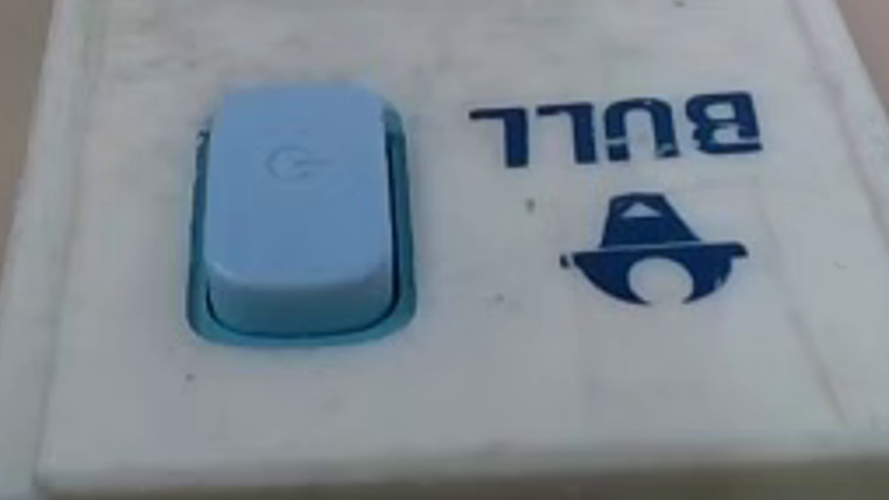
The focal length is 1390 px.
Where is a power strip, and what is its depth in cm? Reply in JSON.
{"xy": [484, 337], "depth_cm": 7.2}
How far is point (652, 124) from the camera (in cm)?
8.3
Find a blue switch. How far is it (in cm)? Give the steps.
Position in the image: (299, 187)
Opposite edges: (201, 211), (393, 211)
Size in pixels = 393 - 201 = 192 px
Physical size ~ 1.0 cm
Depth = focal length * physical size / size in pixels = 1390 * 1.0 / 192 = 7.2 cm
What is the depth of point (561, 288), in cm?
7.4
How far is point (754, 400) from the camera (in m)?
0.069
